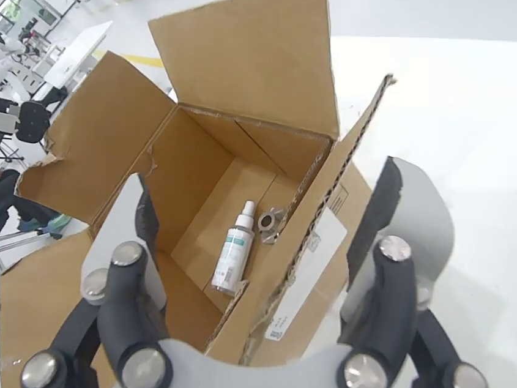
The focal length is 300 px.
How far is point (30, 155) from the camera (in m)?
2.115
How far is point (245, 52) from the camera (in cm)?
28.6
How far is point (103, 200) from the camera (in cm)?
43.0
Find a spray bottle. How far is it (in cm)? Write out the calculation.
Location: (233, 250)
Edge pixels: (222, 291), (252, 201)
Apparent size = √((252 − 222)² + (291 − 201)²) = 95 px
Actual size ≈ 13.5 cm
Depth = focal length × actual size / apparent size = 300 × 13.5 / 95 = 42.6 cm
